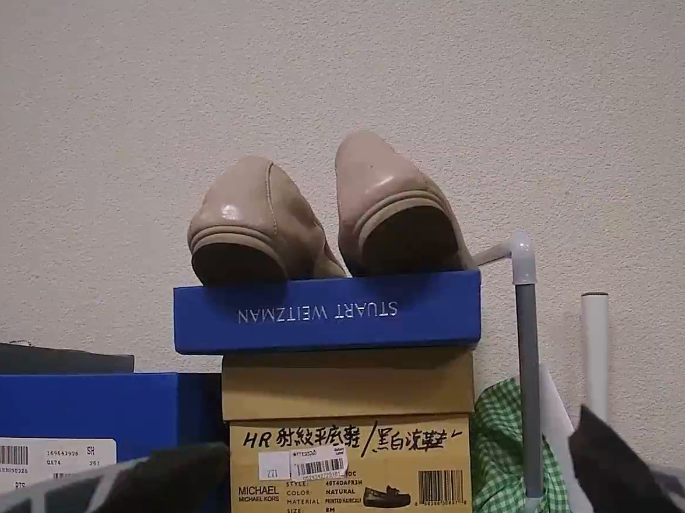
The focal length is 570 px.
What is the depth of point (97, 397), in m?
0.285
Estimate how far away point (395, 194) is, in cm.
26.3
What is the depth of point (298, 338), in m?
0.298
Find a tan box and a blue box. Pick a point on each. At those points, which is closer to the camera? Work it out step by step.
Tan box: pixel (379, 421), depth ≈ 32.4 cm
Blue box: pixel (379, 308), depth ≈ 29.2 cm
Compare the depths: 29.2 < 32.4
Closer to the camera: blue box
